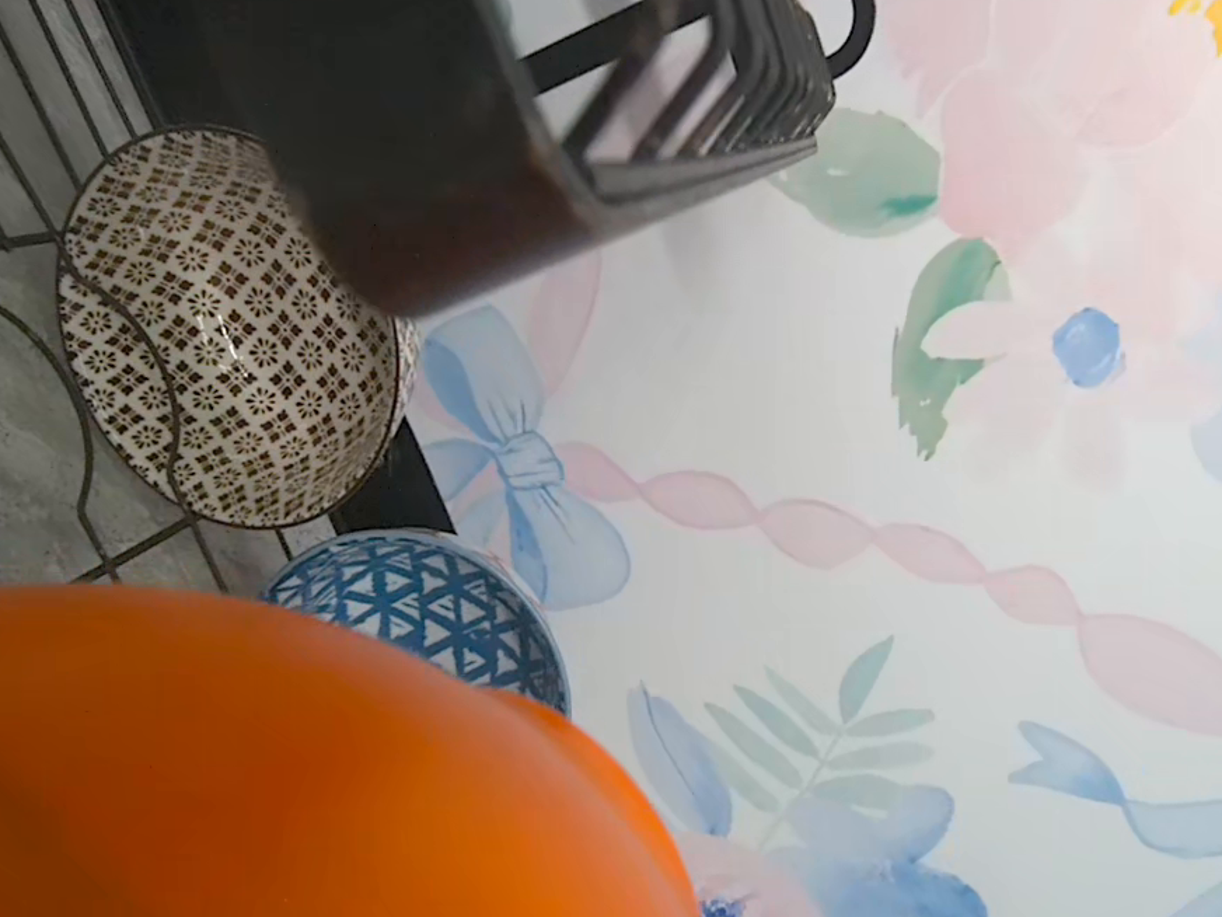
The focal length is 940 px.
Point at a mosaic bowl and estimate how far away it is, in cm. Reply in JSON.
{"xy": [405, 585], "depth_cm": 31.8}
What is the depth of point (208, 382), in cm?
33.2
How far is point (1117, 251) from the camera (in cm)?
37.9
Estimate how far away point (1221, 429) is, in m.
0.39
